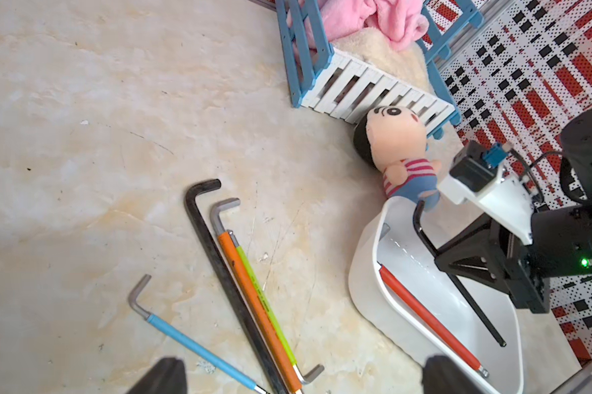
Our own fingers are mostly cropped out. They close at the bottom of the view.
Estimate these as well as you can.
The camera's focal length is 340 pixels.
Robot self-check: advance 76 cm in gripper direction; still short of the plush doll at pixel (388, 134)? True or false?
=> false
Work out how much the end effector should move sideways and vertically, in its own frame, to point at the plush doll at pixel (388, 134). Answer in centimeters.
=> right: 13.5 cm and down: 7.7 cm
